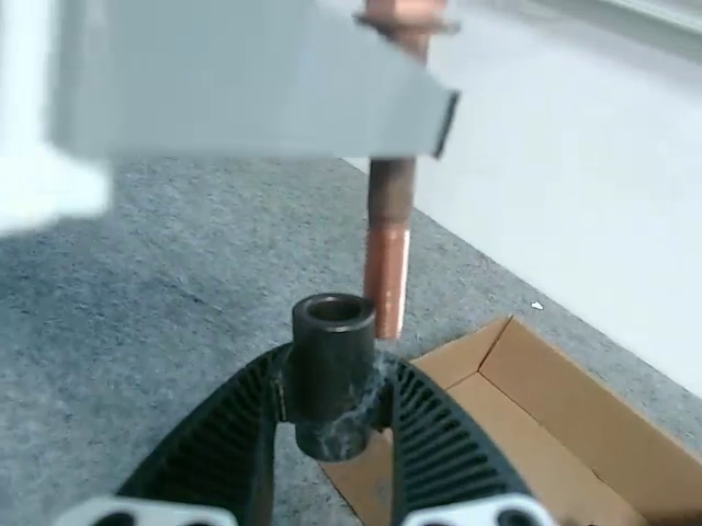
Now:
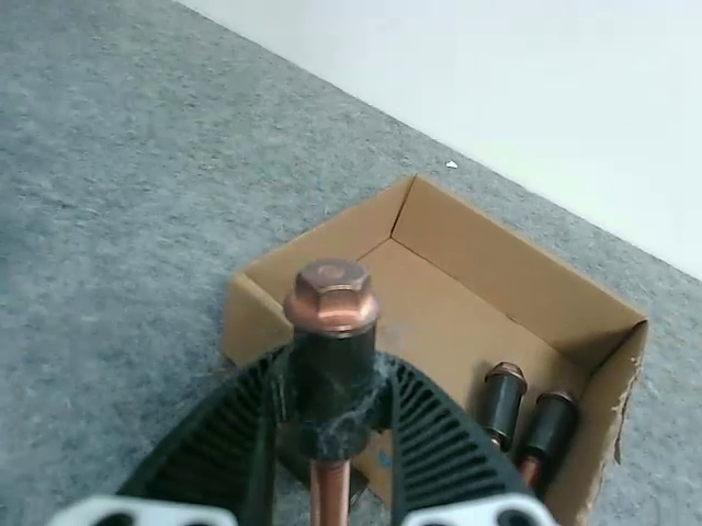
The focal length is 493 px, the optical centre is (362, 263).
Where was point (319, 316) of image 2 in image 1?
moved
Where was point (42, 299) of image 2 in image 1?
[169, 383]
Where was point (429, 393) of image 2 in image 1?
on the gripper
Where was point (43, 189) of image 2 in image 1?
[181, 282]
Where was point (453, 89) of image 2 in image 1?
[544, 235]
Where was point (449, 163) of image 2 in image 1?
[534, 304]
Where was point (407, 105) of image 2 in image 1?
[497, 244]
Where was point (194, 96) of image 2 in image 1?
[309, 215]
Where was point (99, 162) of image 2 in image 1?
[228, 265]
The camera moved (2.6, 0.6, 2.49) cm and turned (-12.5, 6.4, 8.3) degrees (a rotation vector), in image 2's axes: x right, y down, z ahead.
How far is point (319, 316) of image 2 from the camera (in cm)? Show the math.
In image 1: it moved, so can't triangulate
Depth by eye ≈ 9.8 cm
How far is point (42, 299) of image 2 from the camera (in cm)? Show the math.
In image 1: (169, 383)
Lens distortion: small
With the camera's turn undone = (169, 383) rotated by (12.5, -6.4, -8.3) degrees = (123, 307)
Shift in x = 123 - 42 = 81 px
Pixels from centre = 123 - 362 = -239 px
Depth = (focal length · move right - pixels from centre · move ahead) / shift = (493 · 2.6 - (-239) · 2.49) / 81 = (1281.8 - (-595.11)) / 81 = 1876.91 / 81 = 23.2 cm
